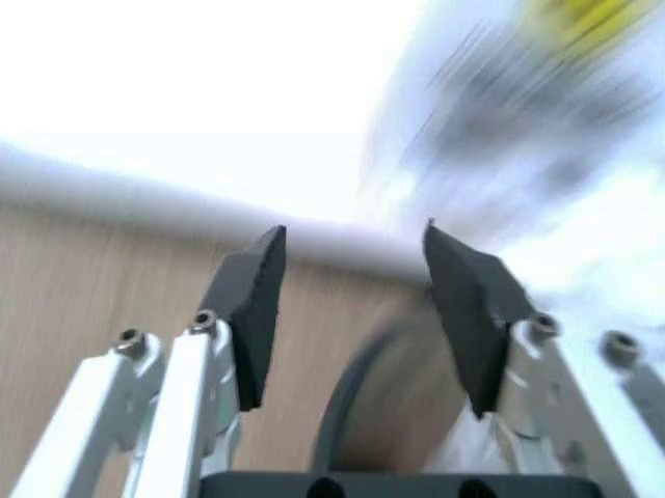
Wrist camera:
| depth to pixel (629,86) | 32 cm |
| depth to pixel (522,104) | 33 cm |
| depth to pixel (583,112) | 34 cm |
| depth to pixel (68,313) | 41 cm |
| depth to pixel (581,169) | 38 cm |
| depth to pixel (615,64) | 32 cm |
